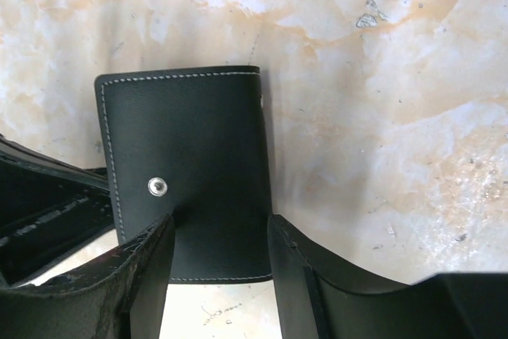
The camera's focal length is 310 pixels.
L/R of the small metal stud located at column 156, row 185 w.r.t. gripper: left
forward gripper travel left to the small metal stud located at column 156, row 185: 1.3 cm
